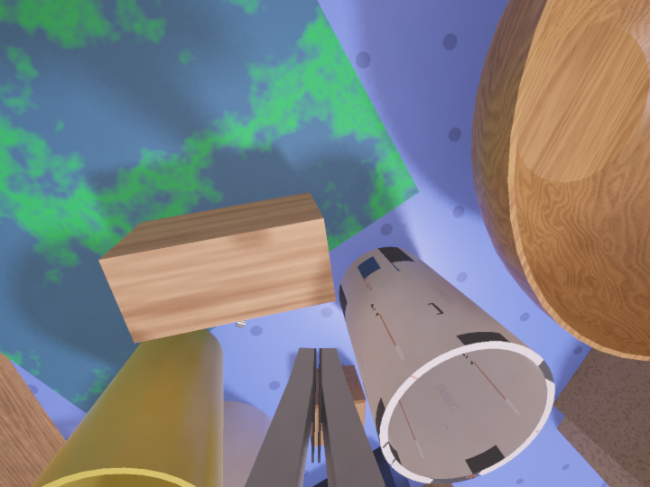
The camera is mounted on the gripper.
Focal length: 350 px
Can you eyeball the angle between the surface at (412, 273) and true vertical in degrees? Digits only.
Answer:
3
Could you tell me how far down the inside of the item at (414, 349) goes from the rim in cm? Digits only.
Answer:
10.6
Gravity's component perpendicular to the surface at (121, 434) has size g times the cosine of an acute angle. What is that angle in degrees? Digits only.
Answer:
84
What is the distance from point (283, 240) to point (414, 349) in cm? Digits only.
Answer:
7.4
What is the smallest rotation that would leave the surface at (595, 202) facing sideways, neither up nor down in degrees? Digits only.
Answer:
56
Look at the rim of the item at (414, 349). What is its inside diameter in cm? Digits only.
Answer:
7.0
